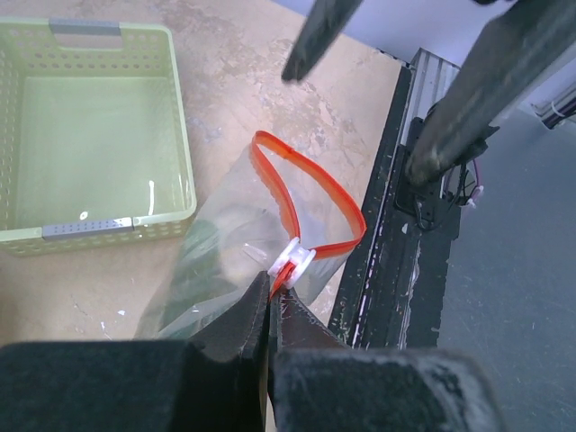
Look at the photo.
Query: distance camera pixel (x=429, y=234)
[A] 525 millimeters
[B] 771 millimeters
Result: [A] 525 millimeters
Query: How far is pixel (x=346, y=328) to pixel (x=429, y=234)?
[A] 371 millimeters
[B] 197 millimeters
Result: [B] 197 millimeters
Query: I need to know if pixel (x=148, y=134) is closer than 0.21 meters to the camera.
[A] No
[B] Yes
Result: [A] No
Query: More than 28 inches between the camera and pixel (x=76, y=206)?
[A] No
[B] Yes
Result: [A] No
